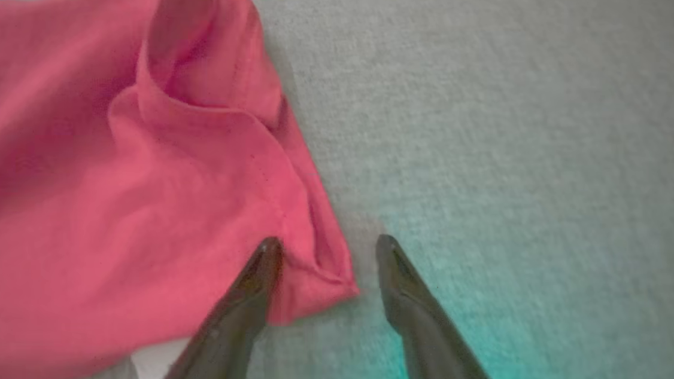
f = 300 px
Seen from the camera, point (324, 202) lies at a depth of 102mm.
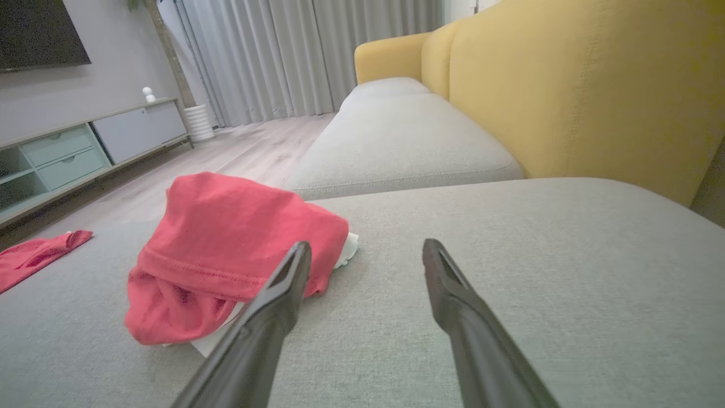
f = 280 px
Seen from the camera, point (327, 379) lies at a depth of 193mm.
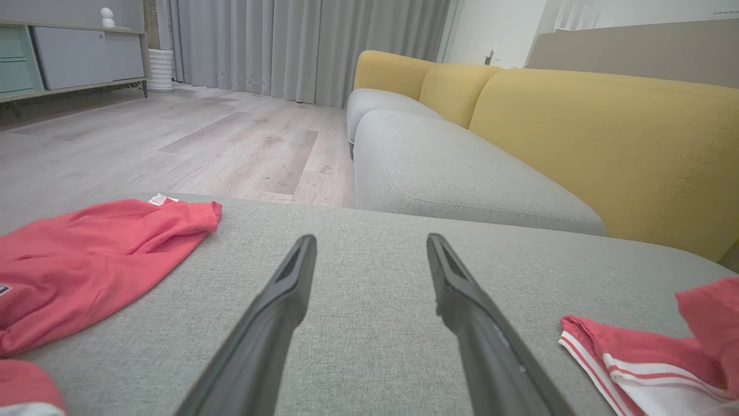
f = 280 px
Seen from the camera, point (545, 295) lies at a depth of 279mm.
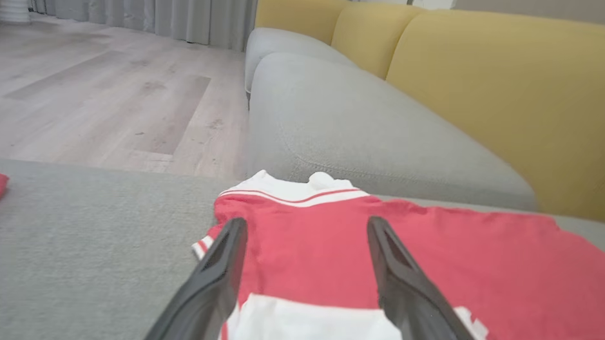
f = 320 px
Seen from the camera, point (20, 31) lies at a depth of 2244mm.
